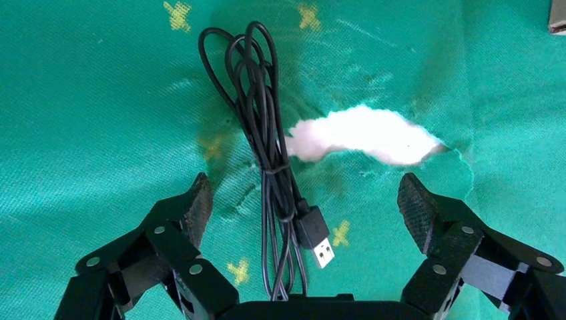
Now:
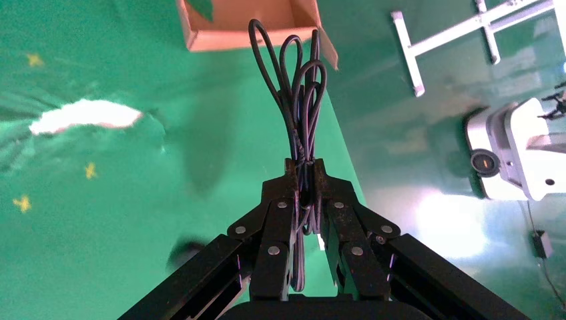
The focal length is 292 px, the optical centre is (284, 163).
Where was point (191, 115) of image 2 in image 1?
[516, 160]
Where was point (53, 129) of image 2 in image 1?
[309, 154]
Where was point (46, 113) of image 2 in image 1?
[304, 121]
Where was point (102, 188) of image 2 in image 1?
[349, 268]
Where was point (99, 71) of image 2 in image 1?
[400, 53]
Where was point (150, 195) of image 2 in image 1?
hidden
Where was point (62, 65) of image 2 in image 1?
[347, 33]
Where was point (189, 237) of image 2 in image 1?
out of view
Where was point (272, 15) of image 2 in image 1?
out of view
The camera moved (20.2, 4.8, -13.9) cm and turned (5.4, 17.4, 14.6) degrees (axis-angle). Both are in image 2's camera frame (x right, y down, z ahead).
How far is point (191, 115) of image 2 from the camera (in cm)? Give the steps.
Match in image 1: (516, 160)
Lens distortion: small
Corrected for the turn = (516, 160) rotated by (-5.4, -17.4, -14.6) degrees = (393, 147)
Parallax in x = 393 - 191 = 202 px
Pixels from centre = 393 - 284 = 109 px
Depth = (focal length * move right - pixels from centre * move ahead) / parallax = (292 * 20.2 - 109 * (-13.9)) / 202 = (5898.4 - (-1515.1)) / 202 = 7413.5 / 202 = 36.7 cm
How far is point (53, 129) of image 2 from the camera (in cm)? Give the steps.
Match in image 1: (309, 154)
Lens distortion: small
Corrected for the turn = (309, 154) rotated by (-5.4, -17.4, -14.6) degrees = (221, 187)
Parallax in x = 221 - 53 = 168 px
Pixels from centre = 221 - 284 = -63 px
Depth = (focal length * move right - pixels from centre * move ahead) / parallax = (292 * 20.2 - (-63) * (-13.9)) / 168 = (5898.4 - 875.7) / 168 = 5022.7 / 168 = 29.9 cm
